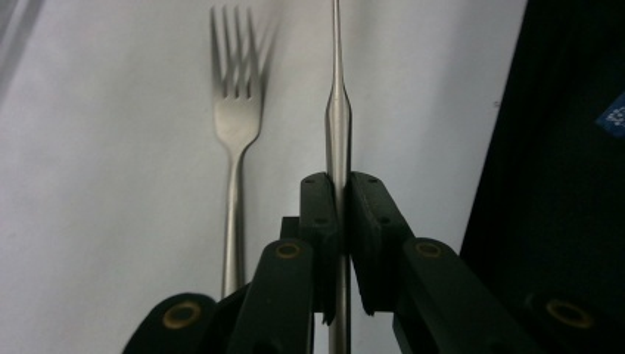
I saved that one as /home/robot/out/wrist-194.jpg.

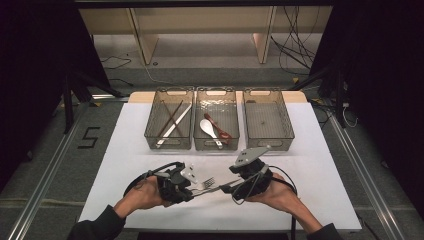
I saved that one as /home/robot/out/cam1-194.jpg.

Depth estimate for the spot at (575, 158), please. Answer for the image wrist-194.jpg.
~18.5 cm
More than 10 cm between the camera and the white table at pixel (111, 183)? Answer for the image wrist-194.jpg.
yes
